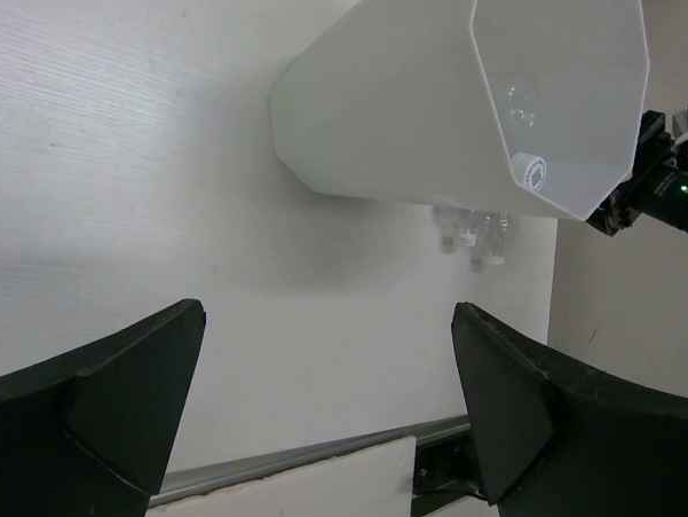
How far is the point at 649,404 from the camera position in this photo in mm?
66

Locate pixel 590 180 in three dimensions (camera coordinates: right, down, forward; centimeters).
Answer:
(19.2, -6.1, 34.9)

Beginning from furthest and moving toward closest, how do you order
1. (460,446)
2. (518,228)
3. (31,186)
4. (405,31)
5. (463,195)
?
1. (518,228)
2. (460,446)
3. (31,186)
4. (463,195)
5. (405,31)

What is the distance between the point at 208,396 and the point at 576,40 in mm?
468

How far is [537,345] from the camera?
104mm

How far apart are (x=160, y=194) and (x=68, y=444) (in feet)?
1.206

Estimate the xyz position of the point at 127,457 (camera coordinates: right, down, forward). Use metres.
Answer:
(-0.048, 0.045, 0.099)

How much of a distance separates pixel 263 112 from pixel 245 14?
0.318 feet

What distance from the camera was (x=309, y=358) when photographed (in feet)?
1.712

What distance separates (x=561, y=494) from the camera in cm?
7.6

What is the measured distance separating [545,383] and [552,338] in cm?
90.6

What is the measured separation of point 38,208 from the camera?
35.7 cm

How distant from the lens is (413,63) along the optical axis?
267 mm

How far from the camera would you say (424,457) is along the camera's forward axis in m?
0.646

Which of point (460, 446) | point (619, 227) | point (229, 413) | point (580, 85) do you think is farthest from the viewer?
point (460, 446)

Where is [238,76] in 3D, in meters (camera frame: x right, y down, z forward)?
(-0.106, -0.183, 0.449)

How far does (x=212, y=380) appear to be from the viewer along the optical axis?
1.487ft

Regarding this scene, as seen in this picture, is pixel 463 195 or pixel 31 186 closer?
pixel 463 195

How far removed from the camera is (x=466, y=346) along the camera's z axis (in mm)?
133

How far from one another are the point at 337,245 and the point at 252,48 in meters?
0.230

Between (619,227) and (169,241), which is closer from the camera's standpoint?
(169,241)

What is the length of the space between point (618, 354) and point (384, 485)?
1.628 ft

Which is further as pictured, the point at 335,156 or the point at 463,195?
the point at 335,156
